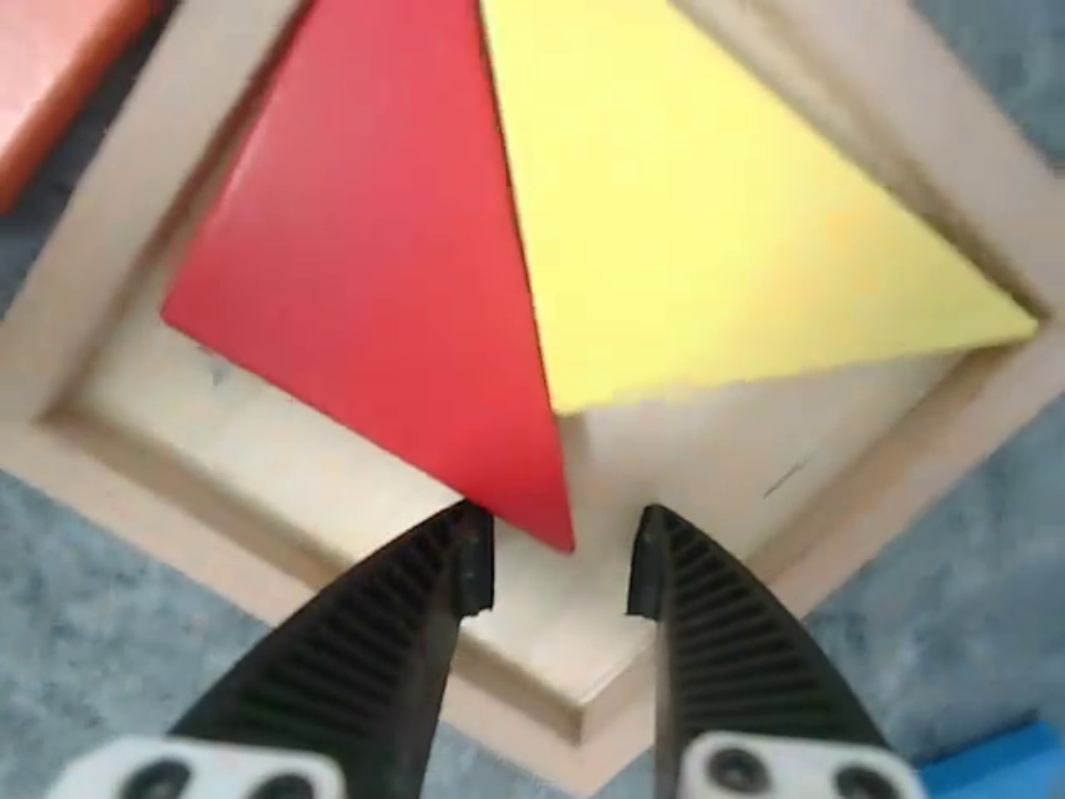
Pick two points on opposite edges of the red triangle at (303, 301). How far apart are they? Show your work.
Actual size ≈ 5.6 cm
Edge pixels: (174, 326), (521, 261)
Size in pixels = √((521 − 174)² + (326 − 261)²) = 353 px
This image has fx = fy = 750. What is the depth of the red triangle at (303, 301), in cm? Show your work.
Depth = focal length × actual size ÷ size in pixels = 750 × 5.6 ÷ 353 = 11.9 cm
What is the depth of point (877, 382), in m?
0.13
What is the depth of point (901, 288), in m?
0.12
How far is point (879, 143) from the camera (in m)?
0.12
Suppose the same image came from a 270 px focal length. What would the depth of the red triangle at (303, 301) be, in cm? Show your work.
Depth = focal length × actual size ÷ size in pixels = 270 × 5.6 ÷ 353 = 4.3 cm
